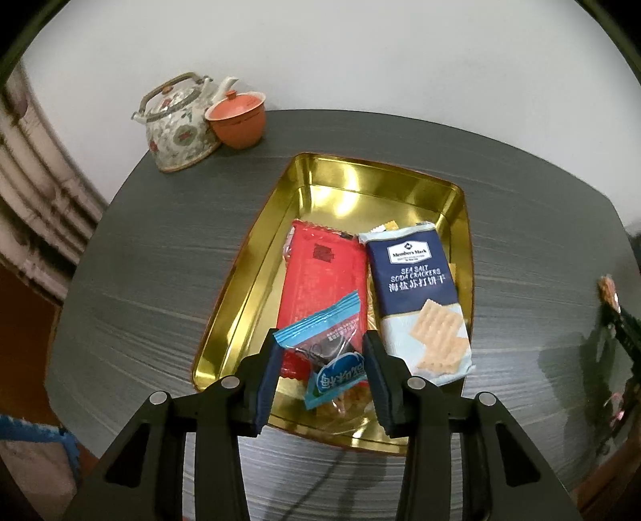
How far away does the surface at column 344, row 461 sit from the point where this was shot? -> 14.6 centimeters, roughly.
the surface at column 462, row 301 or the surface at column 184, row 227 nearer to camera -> The surface at column 462, row 301 is in front.
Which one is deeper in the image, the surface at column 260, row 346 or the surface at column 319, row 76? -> The farther one is the surface at column 319, row 76.
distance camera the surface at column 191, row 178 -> 30.0 centimeters.
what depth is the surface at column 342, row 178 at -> 24.8 centimeters or so.
